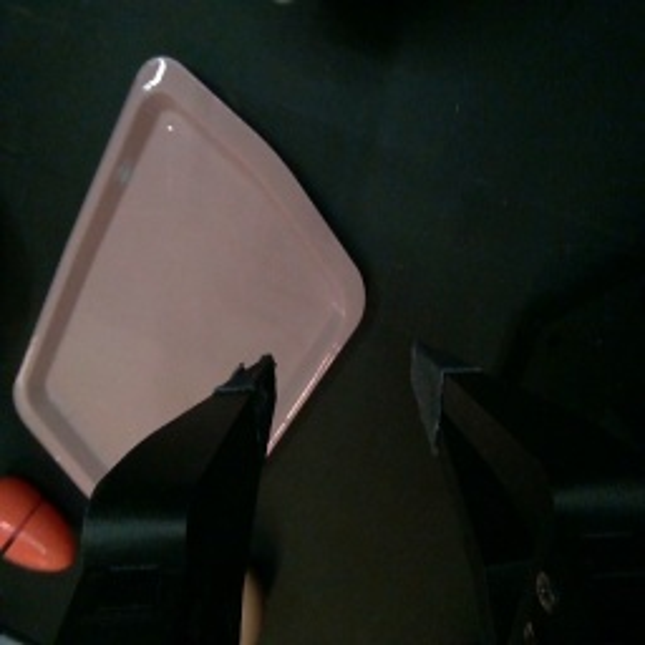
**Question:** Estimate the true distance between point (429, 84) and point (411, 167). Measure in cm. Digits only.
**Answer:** 3.2

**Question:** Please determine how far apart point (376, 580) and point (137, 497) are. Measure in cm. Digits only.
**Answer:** 24.8

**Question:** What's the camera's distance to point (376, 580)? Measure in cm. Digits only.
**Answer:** 28.1

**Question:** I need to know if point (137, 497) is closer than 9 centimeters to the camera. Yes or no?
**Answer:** yes

